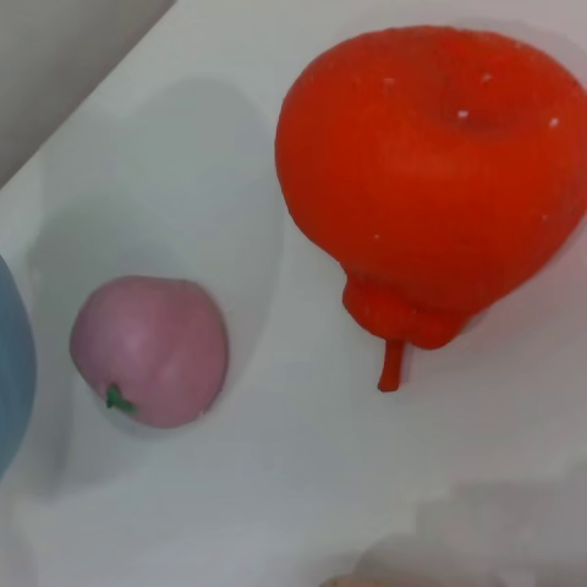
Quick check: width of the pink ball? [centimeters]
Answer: 6.3
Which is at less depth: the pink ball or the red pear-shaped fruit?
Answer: red pear-shaped fruit
